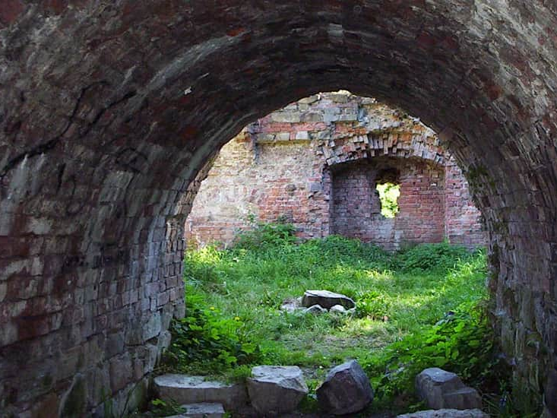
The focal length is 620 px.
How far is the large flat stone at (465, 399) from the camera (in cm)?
548.0
